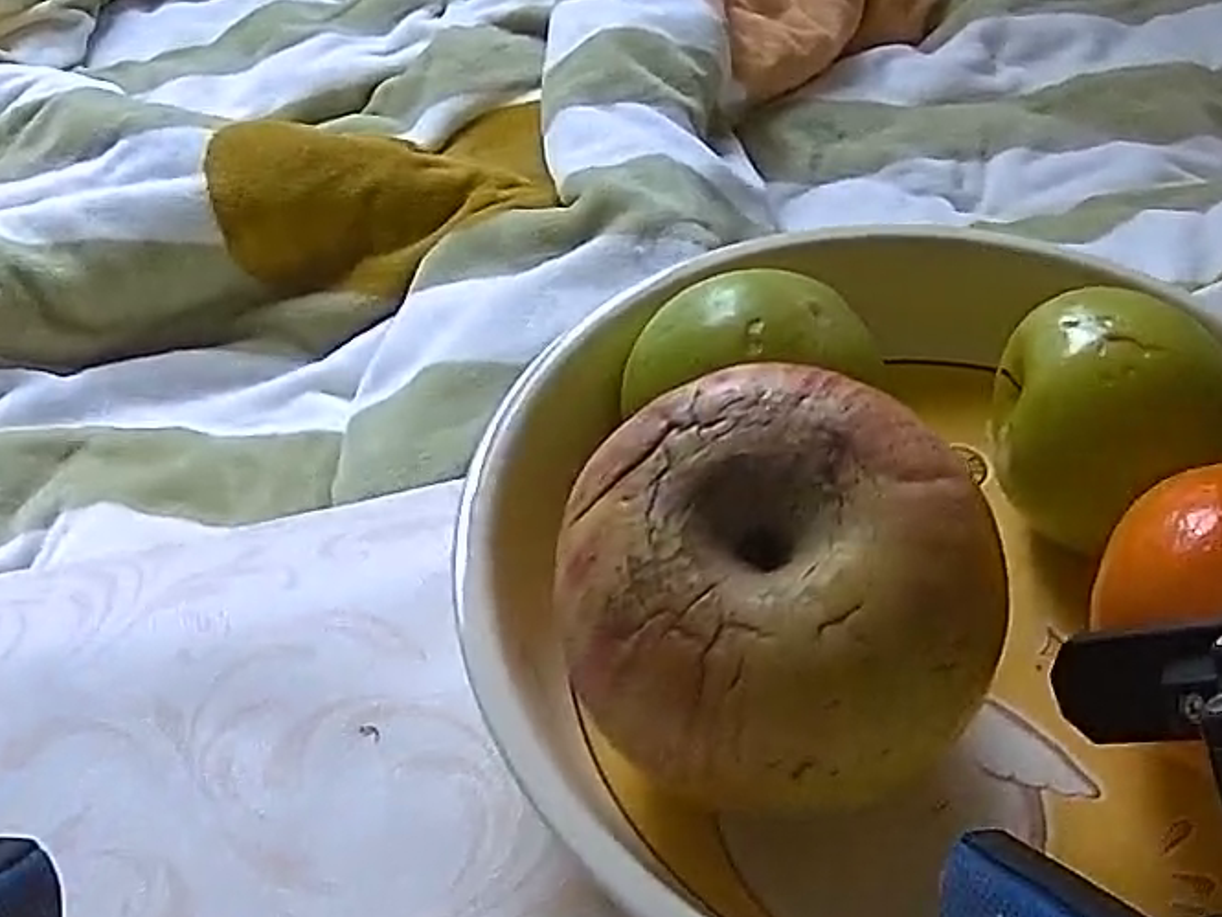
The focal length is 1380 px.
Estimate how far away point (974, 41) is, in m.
0.775
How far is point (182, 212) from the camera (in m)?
0.602
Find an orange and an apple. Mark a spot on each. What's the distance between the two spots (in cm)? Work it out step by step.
Orange: at (1215, 543), depth ≈ 19.8 cm
Apple: at (776, 559), depth ≈ 18.9 cm
Difference across the image ≈ 7.6 cm
Depth difference = 19.8 - 18.9 = 0.9 cm
Straight-line distance = √(difference across the image² + depth difference²) = √(7.6² + 0.9²) = 7.7 cm
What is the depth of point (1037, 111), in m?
0.728
